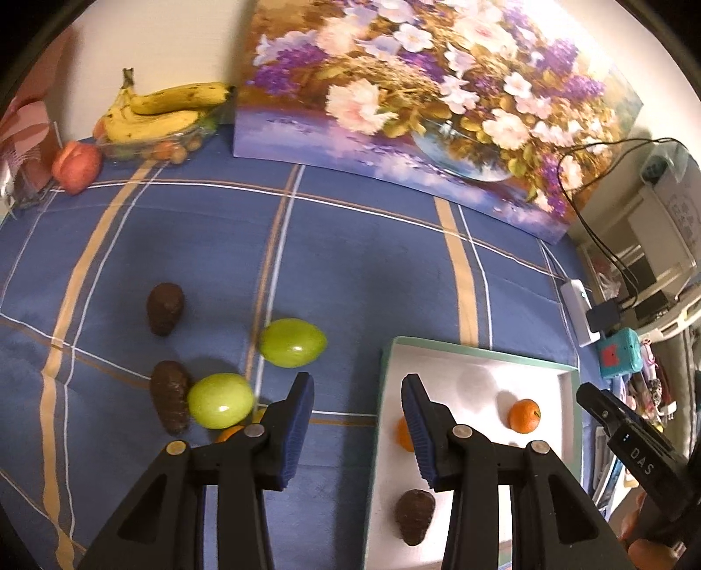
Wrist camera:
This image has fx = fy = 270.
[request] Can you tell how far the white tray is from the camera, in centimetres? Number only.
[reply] 25.1
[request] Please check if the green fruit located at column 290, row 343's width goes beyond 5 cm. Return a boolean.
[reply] false
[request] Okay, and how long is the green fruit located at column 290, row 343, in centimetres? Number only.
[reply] 5.2
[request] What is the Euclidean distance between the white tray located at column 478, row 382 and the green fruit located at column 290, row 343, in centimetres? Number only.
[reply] 19.2
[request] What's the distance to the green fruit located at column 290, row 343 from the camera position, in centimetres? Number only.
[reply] 19.1
